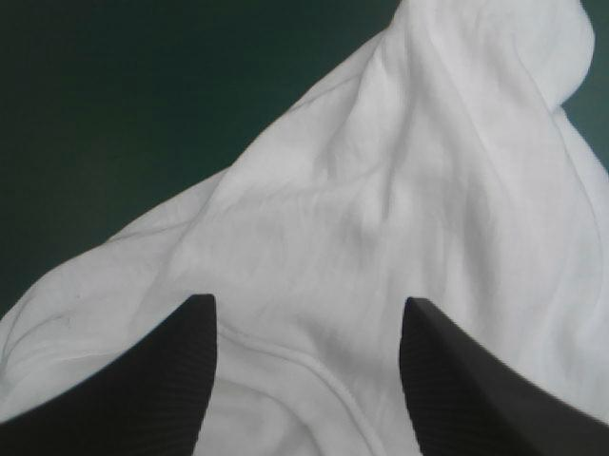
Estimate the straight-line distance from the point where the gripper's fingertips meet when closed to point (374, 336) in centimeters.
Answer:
7.0

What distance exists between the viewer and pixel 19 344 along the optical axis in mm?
204

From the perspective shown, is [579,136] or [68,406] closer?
[68,406]

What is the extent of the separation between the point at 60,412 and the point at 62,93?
0.219m

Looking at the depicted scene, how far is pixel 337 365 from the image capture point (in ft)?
0.616

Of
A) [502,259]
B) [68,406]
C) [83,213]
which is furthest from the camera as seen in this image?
[83,213]

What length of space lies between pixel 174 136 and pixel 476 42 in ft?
0.476

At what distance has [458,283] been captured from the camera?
0.583 feet

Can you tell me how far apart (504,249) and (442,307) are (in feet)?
0.102

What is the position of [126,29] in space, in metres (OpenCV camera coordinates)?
(-0.091, -0.091, 0.244)

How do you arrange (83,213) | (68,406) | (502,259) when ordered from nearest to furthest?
(68,406), (502,259), (83,213)

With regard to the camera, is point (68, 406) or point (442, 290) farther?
point (442, 290)

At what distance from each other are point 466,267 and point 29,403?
0.604 ft

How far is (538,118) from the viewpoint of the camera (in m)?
0.177

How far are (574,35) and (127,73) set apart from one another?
207 mm

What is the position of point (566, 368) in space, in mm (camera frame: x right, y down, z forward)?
(104, 64, 187)

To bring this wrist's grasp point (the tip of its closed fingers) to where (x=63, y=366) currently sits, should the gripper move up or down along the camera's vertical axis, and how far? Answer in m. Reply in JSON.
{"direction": "down", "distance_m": 0.036}

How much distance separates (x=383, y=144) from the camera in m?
0.189

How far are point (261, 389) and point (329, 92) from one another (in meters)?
0.128

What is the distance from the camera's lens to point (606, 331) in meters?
0.191

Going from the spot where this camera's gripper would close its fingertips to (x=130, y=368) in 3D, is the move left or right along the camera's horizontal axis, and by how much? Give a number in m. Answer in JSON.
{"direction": "left", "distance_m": 0.032}

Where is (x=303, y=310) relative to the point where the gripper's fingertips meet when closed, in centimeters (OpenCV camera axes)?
(-0.2, 1.1, 7.1)

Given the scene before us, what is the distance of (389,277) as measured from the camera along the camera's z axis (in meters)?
0.185

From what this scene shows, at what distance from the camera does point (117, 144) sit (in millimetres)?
241

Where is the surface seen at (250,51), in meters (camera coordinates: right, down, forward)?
(-0.026, -0.076, 0.233)

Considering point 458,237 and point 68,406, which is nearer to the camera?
point 68,406

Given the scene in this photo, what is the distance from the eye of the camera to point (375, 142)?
7.46 inches
